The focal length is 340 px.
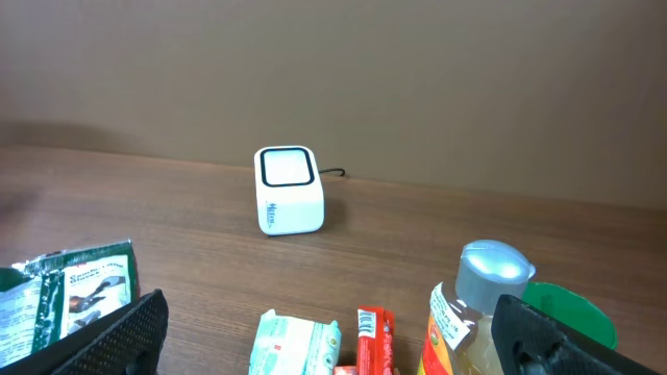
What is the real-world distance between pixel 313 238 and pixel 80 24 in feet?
1.987

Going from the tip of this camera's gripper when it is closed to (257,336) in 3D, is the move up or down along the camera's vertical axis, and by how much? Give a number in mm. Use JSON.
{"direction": "down", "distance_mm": 89}

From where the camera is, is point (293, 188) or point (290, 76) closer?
point (293, 188)

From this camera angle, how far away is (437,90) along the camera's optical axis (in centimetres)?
54.8

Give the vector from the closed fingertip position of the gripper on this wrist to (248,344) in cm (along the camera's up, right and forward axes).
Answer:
(-10.8, -7.3, 20.9)

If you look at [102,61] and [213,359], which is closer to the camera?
[213,359]

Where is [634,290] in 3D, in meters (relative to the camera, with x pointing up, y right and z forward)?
(-0.117, 0.344, 0.379)

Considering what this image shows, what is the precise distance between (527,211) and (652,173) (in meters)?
0.209

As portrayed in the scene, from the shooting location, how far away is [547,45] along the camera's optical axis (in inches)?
19.25

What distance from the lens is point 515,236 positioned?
47.2cm

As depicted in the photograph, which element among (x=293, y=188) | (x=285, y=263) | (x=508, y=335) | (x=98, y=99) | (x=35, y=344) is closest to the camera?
(x=508, y=335)

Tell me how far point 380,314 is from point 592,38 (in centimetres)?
49.2

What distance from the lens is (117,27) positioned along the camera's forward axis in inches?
24.21

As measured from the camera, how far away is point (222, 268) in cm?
39.9

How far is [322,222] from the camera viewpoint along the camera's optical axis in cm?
47.3

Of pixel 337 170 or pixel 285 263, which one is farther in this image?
pixel 337 170

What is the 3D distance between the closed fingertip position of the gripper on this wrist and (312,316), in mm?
260

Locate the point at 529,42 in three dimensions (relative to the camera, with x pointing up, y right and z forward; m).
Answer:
(0.213, 0.294, 0.492)

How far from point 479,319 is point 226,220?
1.303 feet

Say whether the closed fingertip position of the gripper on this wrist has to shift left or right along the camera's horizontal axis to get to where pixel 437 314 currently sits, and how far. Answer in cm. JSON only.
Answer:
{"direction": "right", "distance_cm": 6.3}

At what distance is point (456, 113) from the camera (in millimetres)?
557

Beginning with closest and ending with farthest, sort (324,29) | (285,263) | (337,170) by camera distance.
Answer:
1. (285,263)
2. (324,29)
3. (337,170)

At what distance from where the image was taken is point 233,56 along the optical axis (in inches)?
23.41

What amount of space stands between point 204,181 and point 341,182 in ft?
0.820

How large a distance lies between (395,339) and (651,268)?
0.353 meters

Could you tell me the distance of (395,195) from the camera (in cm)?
57.9

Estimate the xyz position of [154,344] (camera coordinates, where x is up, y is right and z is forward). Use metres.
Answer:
(-0.041, -0.046, 0.088)
